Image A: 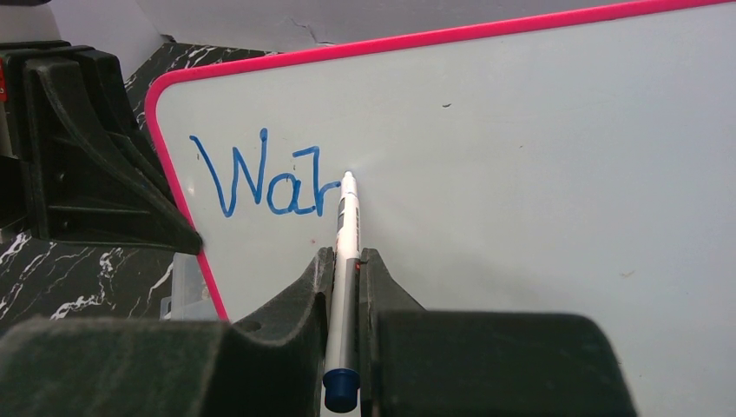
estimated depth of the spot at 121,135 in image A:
212 mm
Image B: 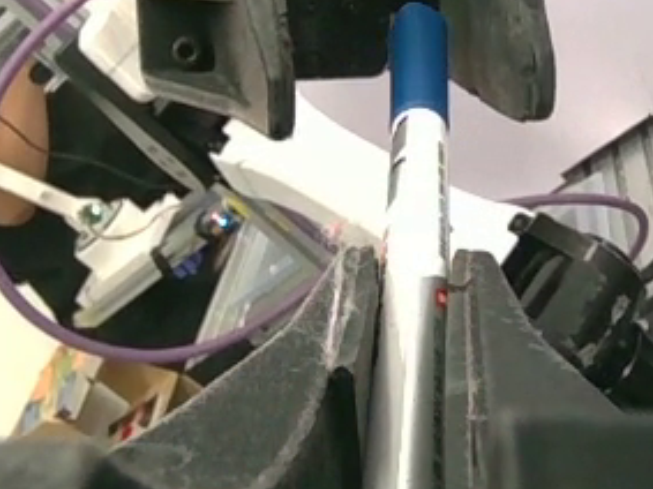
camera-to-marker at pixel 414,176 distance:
160 mm
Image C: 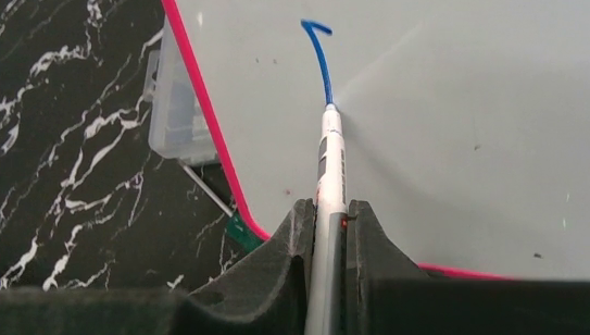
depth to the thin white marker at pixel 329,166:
161 mm
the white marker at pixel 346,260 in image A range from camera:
128 mm
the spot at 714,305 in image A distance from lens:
208 mm
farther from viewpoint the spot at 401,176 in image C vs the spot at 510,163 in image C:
the spot at 401,176 in image C
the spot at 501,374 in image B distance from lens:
93 mm
